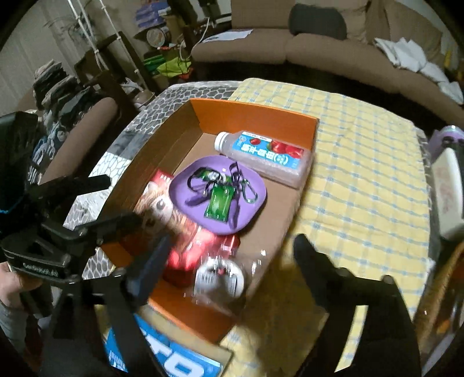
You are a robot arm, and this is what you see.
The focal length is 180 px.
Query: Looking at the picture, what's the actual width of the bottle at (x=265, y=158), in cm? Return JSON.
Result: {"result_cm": 6.0}
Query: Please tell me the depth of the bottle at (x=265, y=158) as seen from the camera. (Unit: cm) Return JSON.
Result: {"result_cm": 26.4}
